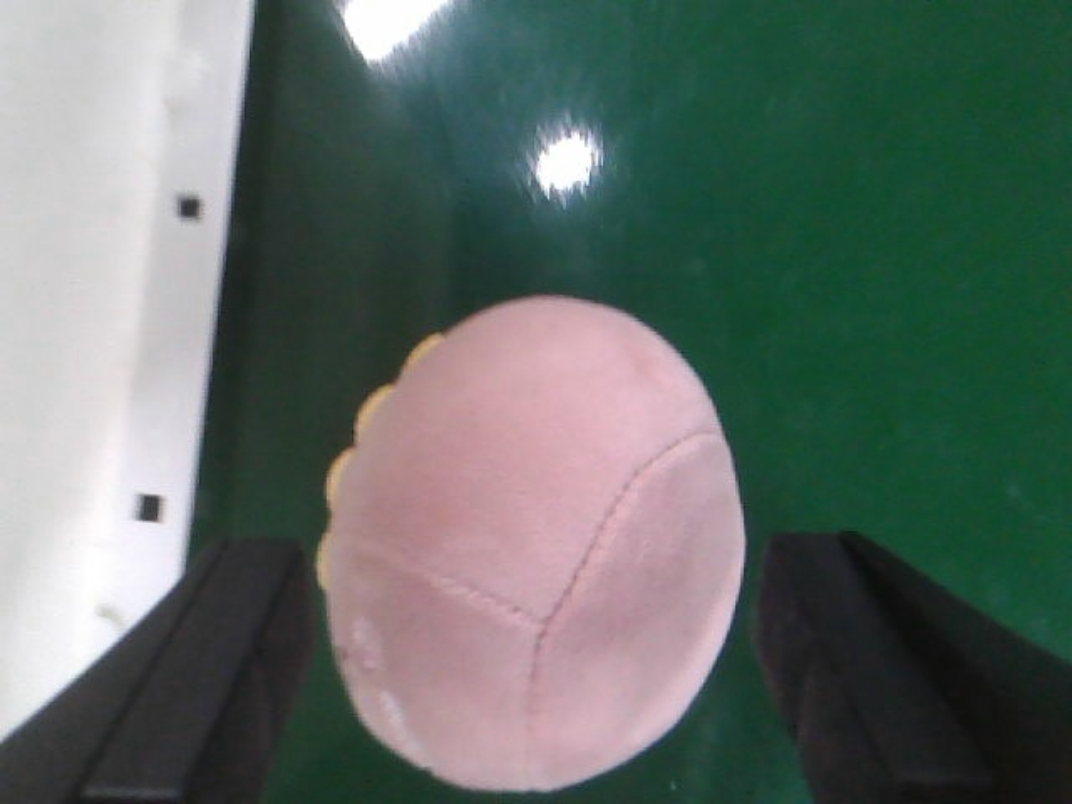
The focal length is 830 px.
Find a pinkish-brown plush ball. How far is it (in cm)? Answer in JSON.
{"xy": [533, 551], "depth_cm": 12.6}
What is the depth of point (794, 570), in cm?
10.2
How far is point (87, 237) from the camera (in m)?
0.197
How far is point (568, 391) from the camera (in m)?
0.136
